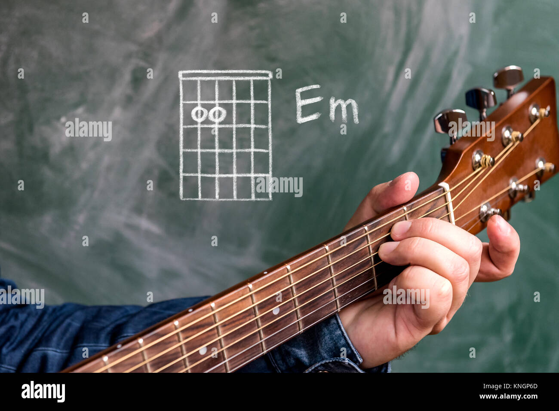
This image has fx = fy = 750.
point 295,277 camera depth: 52.0 cm
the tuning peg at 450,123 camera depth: 58.3 cm
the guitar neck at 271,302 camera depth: 51.3 cm
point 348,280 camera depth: 53.9 cm
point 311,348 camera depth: 57.8 cm
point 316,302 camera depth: 53.0 cm
